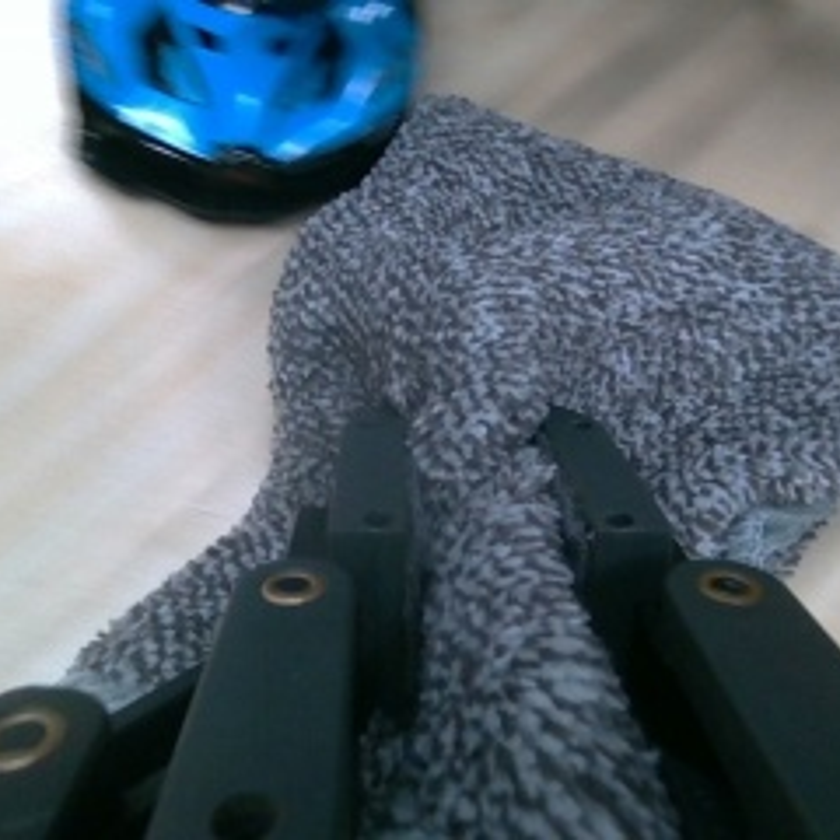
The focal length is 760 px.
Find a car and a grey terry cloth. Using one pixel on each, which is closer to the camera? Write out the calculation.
Car: pixel (243, 96), depth ≈ 13.8 cm
Grey terry cloth: pixel (526, 278), depth ≈ 10.1 cm
Compare the depths: 10.1 < 13.8
Answer: grey terry cloth
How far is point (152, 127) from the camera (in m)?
0.139
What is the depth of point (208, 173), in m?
0.142
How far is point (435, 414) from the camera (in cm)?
9.1
